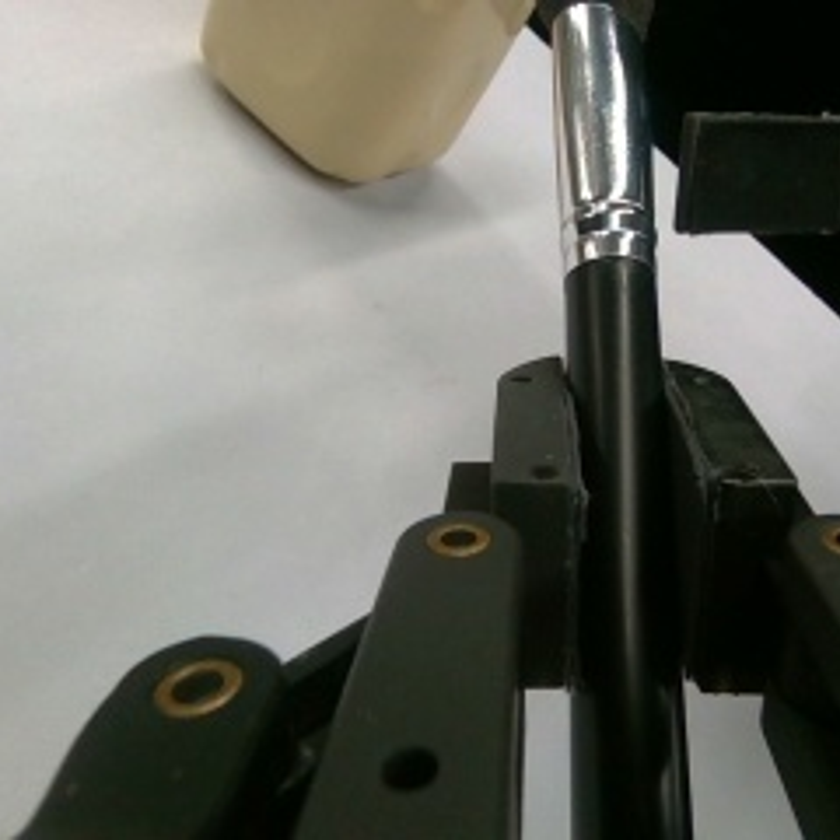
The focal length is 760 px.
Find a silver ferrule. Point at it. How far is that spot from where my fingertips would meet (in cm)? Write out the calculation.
Where the fingertips would meet: pixel (600, 433), depth ~ 11.2 cm
Silver ferrule: pixel (596, 43), depth ~ 9.8 cm
Ahead = object depth - fingertip depth = 9.8 - 11.2 = -1.4 cm
Right of the fingertips ~ -0.2 cm
Down from the fingertips ~ -5.1 cm
Straight-line distance = sqrt(ahead**2 + right**2 + down**2) = sqrt((-1.4)**2 + (-0.2)**2 + (-5.1)**2) = 5.3 cm
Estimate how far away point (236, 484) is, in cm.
18.5
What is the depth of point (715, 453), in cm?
8.3
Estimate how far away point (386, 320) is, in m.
0.25
